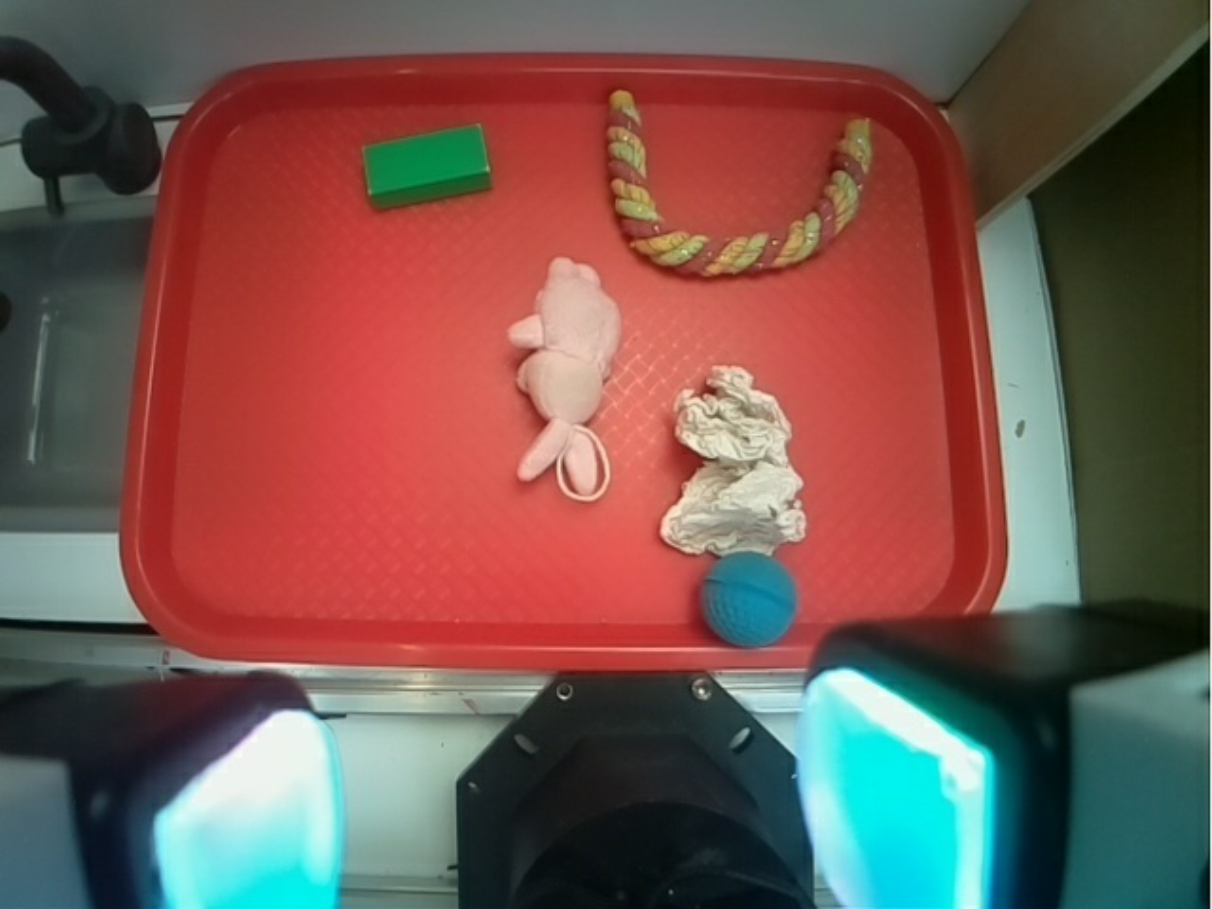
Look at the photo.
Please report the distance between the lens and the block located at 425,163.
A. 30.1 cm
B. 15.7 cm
A
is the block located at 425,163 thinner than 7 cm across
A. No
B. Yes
B
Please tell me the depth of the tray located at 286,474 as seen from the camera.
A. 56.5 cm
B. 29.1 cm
B
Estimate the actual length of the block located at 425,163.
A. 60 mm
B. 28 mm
A
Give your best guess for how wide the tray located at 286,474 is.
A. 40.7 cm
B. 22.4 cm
A
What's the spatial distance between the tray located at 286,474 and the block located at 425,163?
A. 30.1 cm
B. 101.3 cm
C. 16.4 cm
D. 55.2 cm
C
